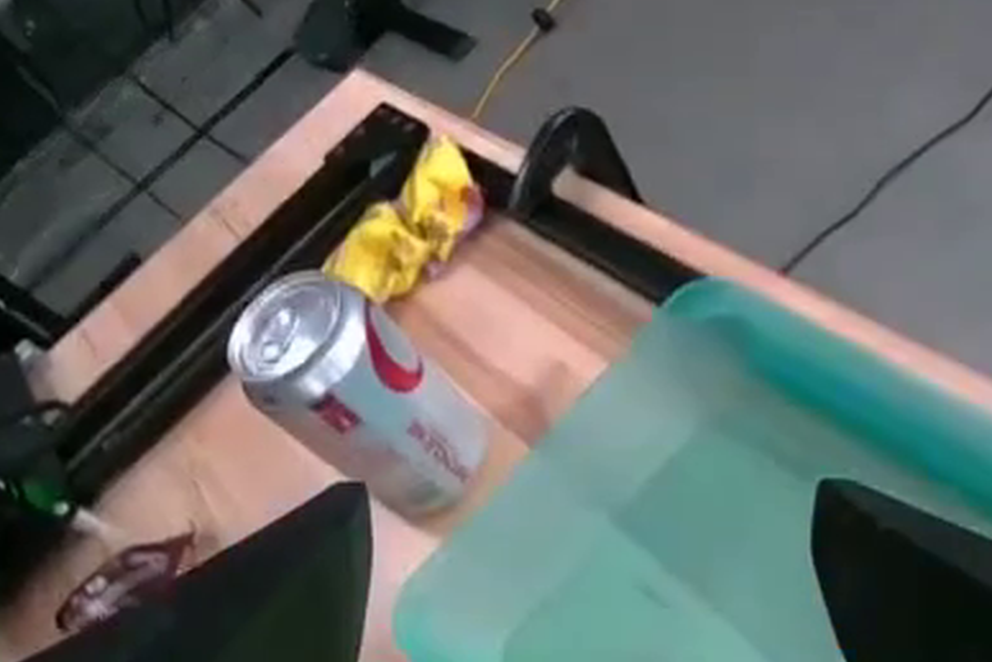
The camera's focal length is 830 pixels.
[INFO] the silver can at column 336, row 374 L/R of the fingertips: left
[INFO] the yellow candy packet at column 402, row 236 axial distance ahead of gripper (mm): 408
[INFO] remaining fingertip advance to the silver can at column 336, row 374 (mm): 206
[INFO] the teal bin at column 614, row 630 along-axis offset from fingertips (mm): 184
